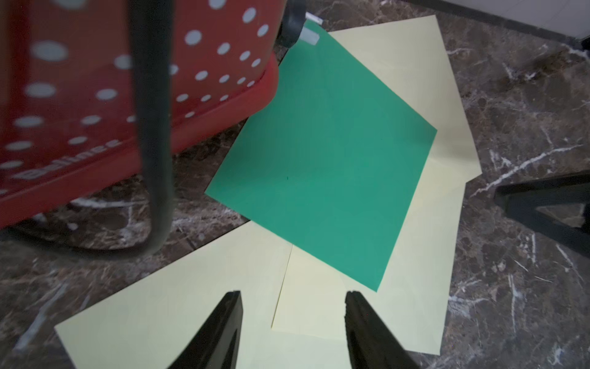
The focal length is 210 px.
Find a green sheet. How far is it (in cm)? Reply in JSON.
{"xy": [320, 171], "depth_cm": 20.0}
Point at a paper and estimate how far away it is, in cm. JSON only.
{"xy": [400, 49], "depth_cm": 24.0}
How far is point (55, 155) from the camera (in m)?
0.093
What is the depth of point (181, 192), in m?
0.164
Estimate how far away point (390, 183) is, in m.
0.224
